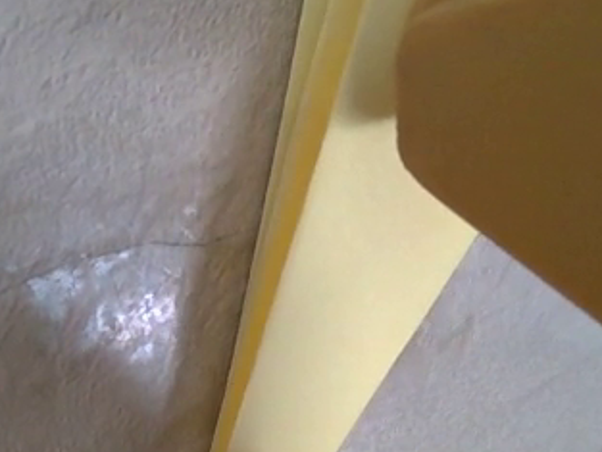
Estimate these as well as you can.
**At what distance from the camera does point (x=152, y=281) appear in m? Leave out the unit.**
0.081

**Looking at this photo, is the thin paper plane at (x=358, y=283) farther from the camera than point (x=33, y=451)? Write 1 for yes and 0 for no.**
1

**What depth would a depth sensor at the camera report for point (x=66, y=274) in m? Leave out the unit.**
0.074

**What's the straight distance from point (x=152, y=281) over to the thin paper plane at (x=358, y=283) in m? Leave out the unit.**
0.031

**How far away does point (x=443, y=258) sit from the point where this was shot in m? Leave out the unit.**
0.114

**Which one is less deep in the scene, point (x=199, y=326) or point (x=556, y=372)?**
point (x=199, y=326)

